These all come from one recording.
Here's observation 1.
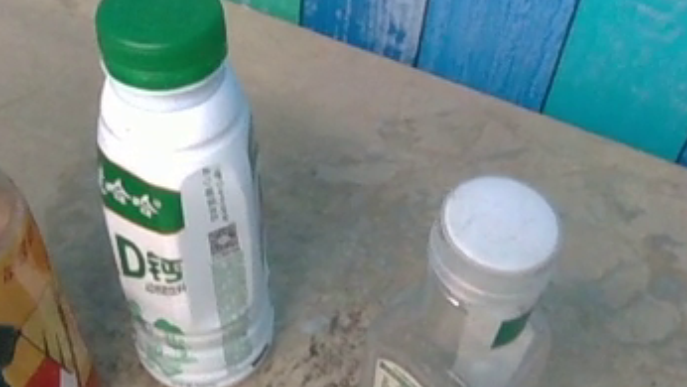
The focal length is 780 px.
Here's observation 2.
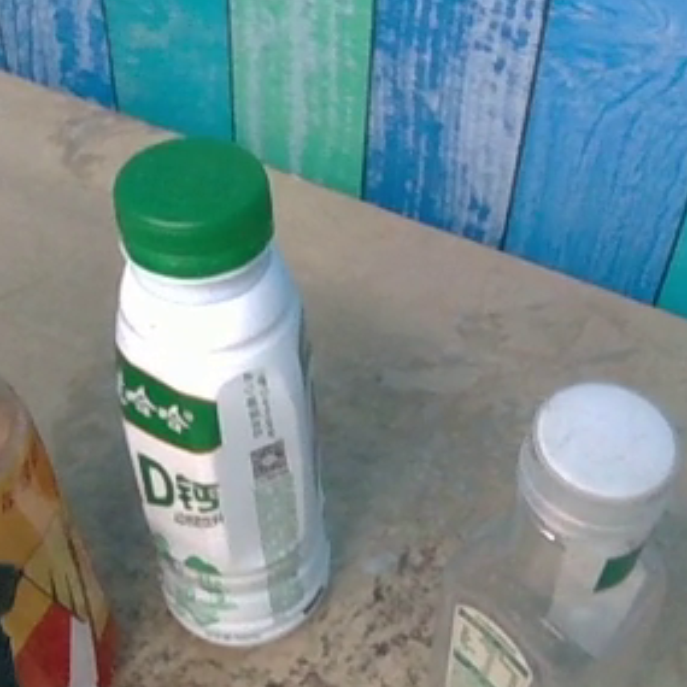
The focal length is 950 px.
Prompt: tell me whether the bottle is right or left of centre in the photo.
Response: Left.

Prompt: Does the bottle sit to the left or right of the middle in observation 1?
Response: Left.

